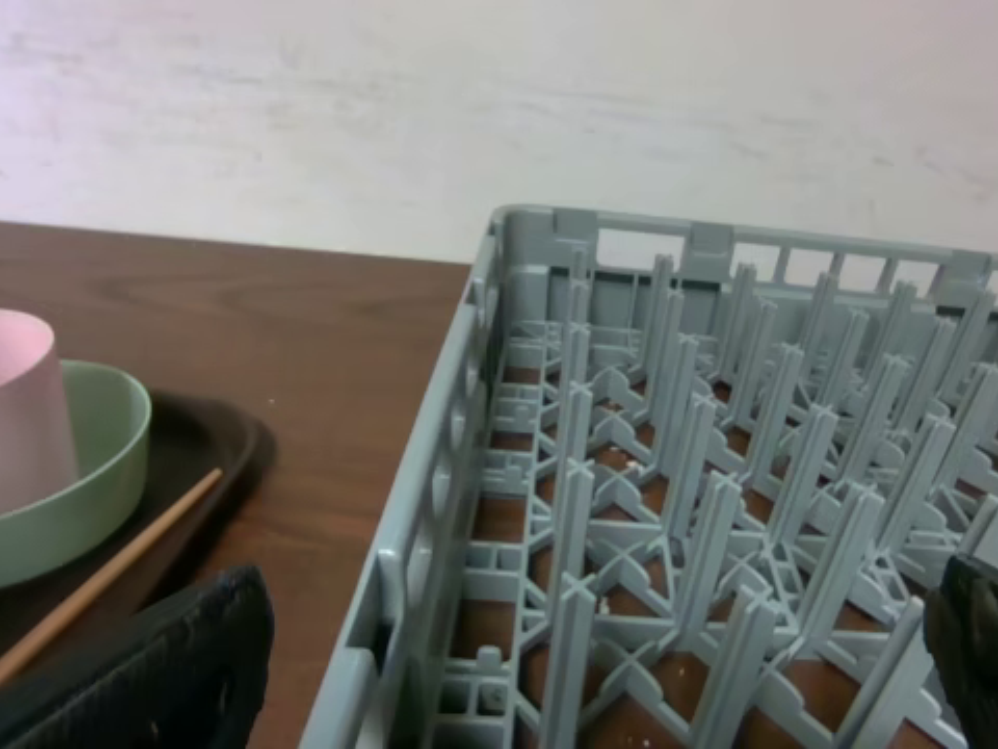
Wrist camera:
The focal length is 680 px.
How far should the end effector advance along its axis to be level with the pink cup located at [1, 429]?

14 cm

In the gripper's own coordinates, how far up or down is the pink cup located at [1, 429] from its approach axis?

Down: 5 cm

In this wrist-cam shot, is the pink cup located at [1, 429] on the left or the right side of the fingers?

Left

